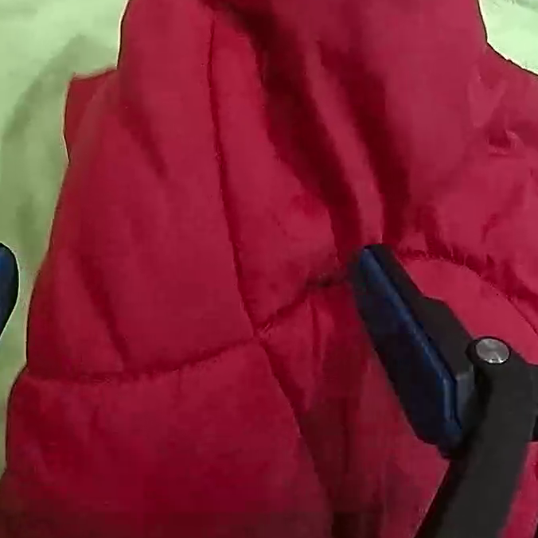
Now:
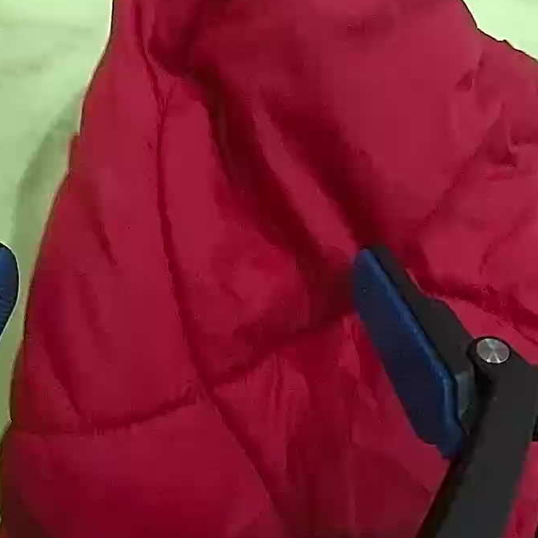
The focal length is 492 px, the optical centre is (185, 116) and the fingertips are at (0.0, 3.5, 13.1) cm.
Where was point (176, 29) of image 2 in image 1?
out of view
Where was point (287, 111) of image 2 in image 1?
[336, 56]
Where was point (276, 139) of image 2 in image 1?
[324, 81]
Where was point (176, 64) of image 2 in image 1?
[220, 0]
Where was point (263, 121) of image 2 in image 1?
[313, 61]
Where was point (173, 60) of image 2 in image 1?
out of view
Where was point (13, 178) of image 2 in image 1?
out of view
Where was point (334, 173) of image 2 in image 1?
[371, 123]
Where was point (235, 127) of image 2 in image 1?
[280, 68]
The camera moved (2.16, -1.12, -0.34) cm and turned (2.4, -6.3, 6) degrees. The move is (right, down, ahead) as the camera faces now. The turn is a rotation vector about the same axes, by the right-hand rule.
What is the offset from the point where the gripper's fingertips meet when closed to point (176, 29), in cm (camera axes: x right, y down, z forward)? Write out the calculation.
In image 1: out of view, so can't triangulate
Estimated depth: about 16.0 cm
Right of the camera = (x - centre x) * depth / focal length = (176 - 185) * 16.0 / 492 = -0.3 cm
Down from the camera = (y - centre y) * depth / focal length = (29 - 116) * 16.0 / 492 = -2.8 cm
Offset = (right, down, depth) - fingertips = (-0.3, -2.8, 16.0) - (0.0, 3.5, 13.1) = (-0.3, -6.3, 2.9) cm
Between the fingers? no
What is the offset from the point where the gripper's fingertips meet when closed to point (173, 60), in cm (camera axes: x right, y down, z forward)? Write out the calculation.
In image 1: out of view, so can't triangulate
Estimated depth: about 16.0 cm
Right of the camera = (x - centre x) * depth / focal length = (173 - 185) * 16.0 / 492 = -0.4 cm
Down from the camera = (y - centre y) * depth / focal length = (60 - 116) * 16.0 / 492 = -1.8 cm
Offset = (right, down, depth) - fingertips = (-0.4, -1.8, 16.0) - (0.0, 3.5, 13.1) = (-0.4, -5.3, 2.9) cm
Between the fingers? no
